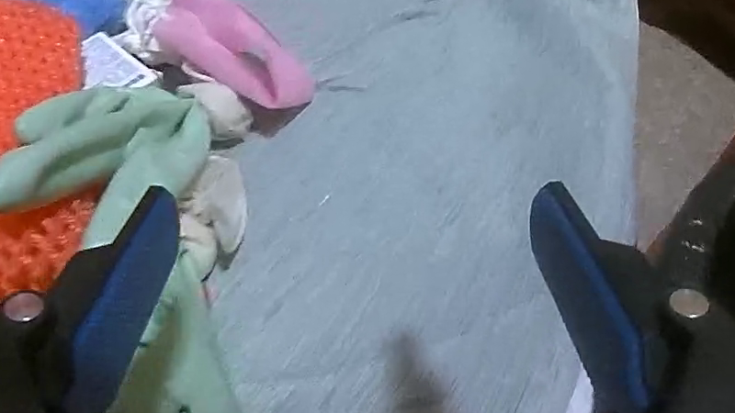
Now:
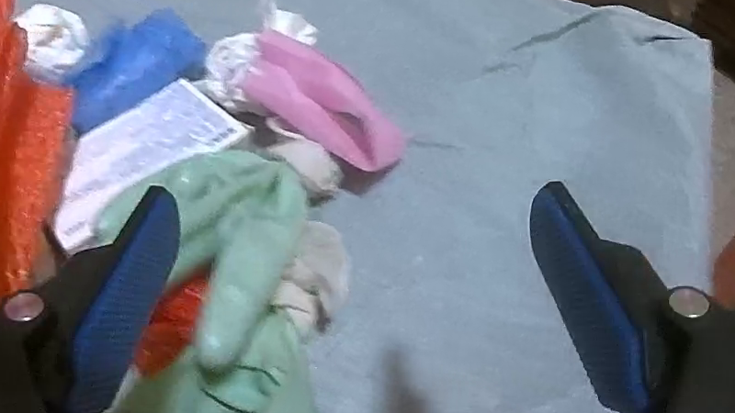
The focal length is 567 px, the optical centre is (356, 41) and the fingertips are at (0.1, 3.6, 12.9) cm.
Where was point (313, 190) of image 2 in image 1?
[222, 131]
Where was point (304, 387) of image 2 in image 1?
[205, 322]
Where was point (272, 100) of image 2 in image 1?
[182, 43]
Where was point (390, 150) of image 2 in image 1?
[296, 89]
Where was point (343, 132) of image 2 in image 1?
[248, 72]
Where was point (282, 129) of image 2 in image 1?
[193, 72]
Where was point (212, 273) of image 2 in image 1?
[103, 197]
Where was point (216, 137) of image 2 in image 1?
[126, 83]
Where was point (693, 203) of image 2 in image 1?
[611, 137]
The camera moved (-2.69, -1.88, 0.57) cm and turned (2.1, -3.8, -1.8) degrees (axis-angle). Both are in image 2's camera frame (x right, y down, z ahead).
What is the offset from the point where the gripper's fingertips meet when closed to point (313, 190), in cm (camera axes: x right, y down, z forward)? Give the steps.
Same point in image 1: (222, 131)
Lens distortion: small
Corrected for the turn = (222, 131) rotated by (-2.1, 3.8, 1.8) degrees = (257, 147)
Disparity in x = 257 − 313 = -56 px
Pixels from centre = 257 − 356 = -99 px
Depth = (focal length × move right − pixels from centre × move ahead) / disparity = (567 × (-2.69) − (-99) × 0.57) / (-56) = (-1525.23 − (-56.43)) / (-56) = -1468.8 / (-56) = 26.2 cm
Right of the camera ≈ -2.0 cm
Down from the camera ≈ 7.1 cm
From the fingertips = (right, down, depth) − fingertips = (-2.0, 7.1, 26.2) − (0.1, 3.6, 12.9) = (-2.1, 3.5, 13.3) cm
Between the fingers? no
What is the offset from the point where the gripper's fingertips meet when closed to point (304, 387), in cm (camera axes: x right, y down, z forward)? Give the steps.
Same point in image 1: (205, 322)
Lens distortion: too large to triangulate
Depth by eye ≈ 16.8 cm
Right of the camera ≈ -1.8 cm
Down from the camera ≈ 11.9 cm
From the fingertips = (right, down, depth) − fingertips = (-1.8, 11.9, 16.8) − (0.1, 3.6, 12.9) = (-1.9, 8.3, 3.9) cm
Between the fingers? no
